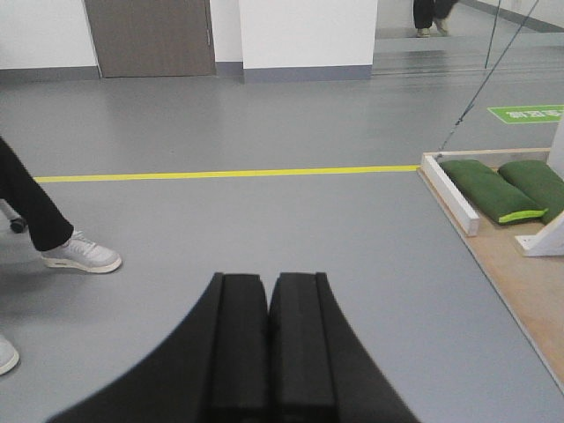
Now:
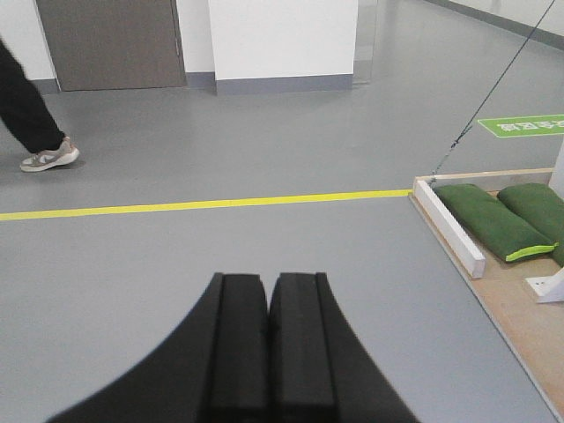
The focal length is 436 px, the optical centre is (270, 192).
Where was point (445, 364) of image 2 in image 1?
[437, 299]
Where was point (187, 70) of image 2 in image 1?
[217, 60]
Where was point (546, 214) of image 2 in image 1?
[539, 185]
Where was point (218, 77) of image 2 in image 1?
[245, 67]
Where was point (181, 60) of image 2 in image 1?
[211, 50]
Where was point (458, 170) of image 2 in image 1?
[465, 150]
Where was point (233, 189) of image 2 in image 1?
[259, 162]
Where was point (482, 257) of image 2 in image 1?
[477, 218]
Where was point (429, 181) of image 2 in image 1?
[436, 157]
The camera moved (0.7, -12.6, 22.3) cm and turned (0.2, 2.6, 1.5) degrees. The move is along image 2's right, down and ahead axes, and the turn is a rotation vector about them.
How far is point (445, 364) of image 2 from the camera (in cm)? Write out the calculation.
In image 1: (437, 299)
Lens distortion: small
With the camera's turn undone = (437, 299) rotated by (-0.2, -2.6, -1.5) degrees = (418, 295)
Shift in y = 295 - 364 = -69 px
Pixels from centre = 295 - 192 = 103 px
Depth = (focal length * move down - pixels from centre * move ahead) / shift = (436 * (-12.6) - 103 * 22.3) / (-69) = (-5493.6 - 2296.9) / (-69) = -7790.5 / (-69) = 112.9 cm
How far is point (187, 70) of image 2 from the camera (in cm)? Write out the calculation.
In image 1: (217, 60)
Lens distortion: small
With the camera's turn undone = (217, 60) rotated by (-0.2, -2.6, -1.5) degrees = (193, 62)
Shift in y = 62 - 70 = -8 px, too small to triangulate
Depth by eye ≈ 321.1 cm
